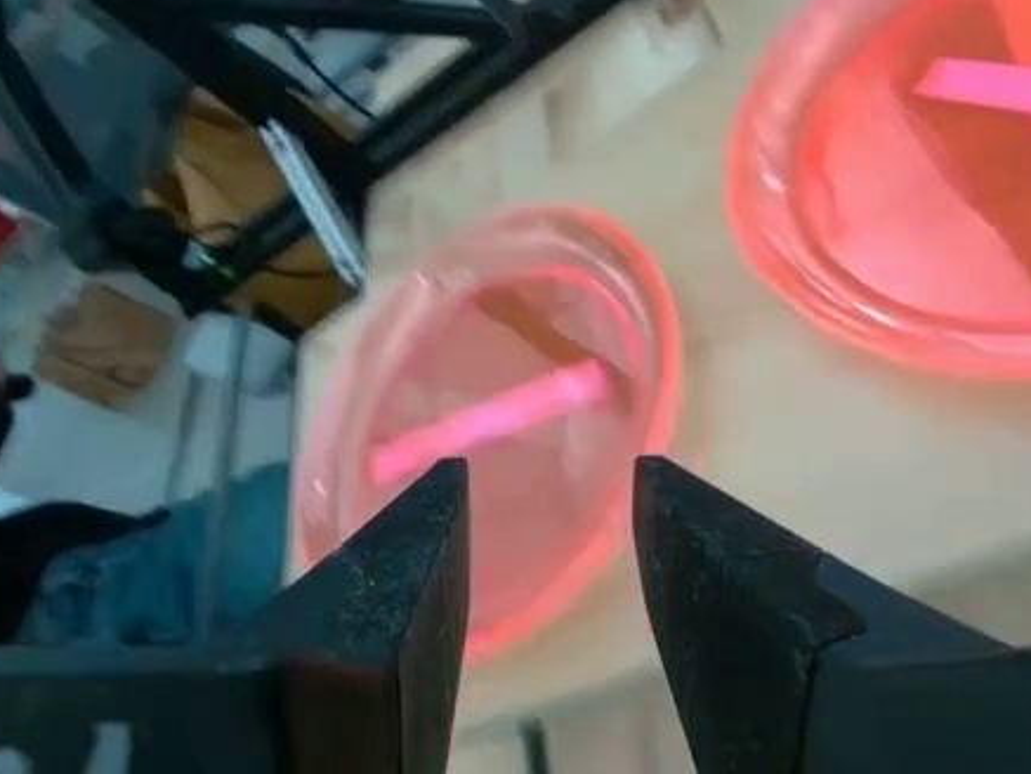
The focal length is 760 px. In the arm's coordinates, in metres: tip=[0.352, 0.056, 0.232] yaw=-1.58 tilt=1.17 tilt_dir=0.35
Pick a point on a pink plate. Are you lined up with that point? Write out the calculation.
Pink plate: at (494, 444)
Spot straight below the gripper: (810, 648)
Error right in the picture ≈ -0.086 m
Error up in the picture ≈ 0.083 m
Picture right, in the arm's axes = (cos(yaw), sin(yaw)) = (cos(-1.58), sin(-1.58)) = (-0.009, -1.000)
Picture up, in the arm's axes = (-sin(yaw), cos(yaw)) = (1.000, -0.009)
Move = error right × picture right + error up × picture up = -0.086 × (-0.009, -1.000) + 0.083 × (1.000, -0.009) = (0.084, 0.085) m
Target = tip + move = (0.352, 0.056) + (0.084, 0.085) = (0.436, 0.141) m
Distance to move = √(0.084² + 0.085²) = 0.120 m
Lined up (within 0.02 m)? 0.120 ≥ 0.02, so no
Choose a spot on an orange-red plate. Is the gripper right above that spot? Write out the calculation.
Orange-red plate: at (1015, 161)
Spot straight below the gripper: (810, 648)
Error right in the picture ≈ 0.081 m
Error up in the picture ≈ 0.104 m
Picture right, in the arm's axes = (cos(yaw), sin(yaw)) = (cos(-1.58), sin(-1.58)) = (-0.009, -1.000)
Picture up, in the arm's axes = (-sin(yaw), cos(yaw)) = (1.000, -0.009)
Move = error right × picture right + error up × picture up = 0.081 × (-0.009, -1.000) + 0.104 × (1.000, -0.009) = (0.103, -0.082) m
Target = tip + move = (0.352, 0.056) + (0.103, -0.082) = (0.455, -0.026) m
Distance to move = √(0.103² + (-0.082)²) = 0.132 m
Lined up (within 0.02 m)? 0.132 ≥ 0.02, so no
